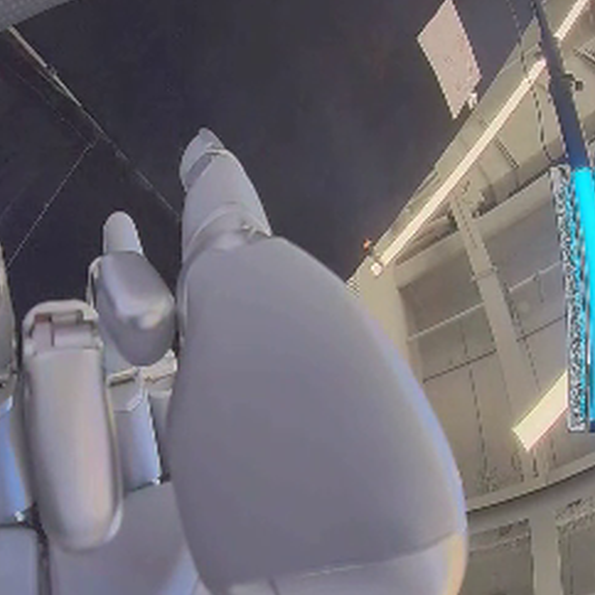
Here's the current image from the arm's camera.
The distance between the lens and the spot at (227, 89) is 0.909 m.
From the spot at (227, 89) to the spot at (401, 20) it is 0.639 m.
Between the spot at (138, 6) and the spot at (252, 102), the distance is 0.414 m.
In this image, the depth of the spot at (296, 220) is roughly 1.180 m.
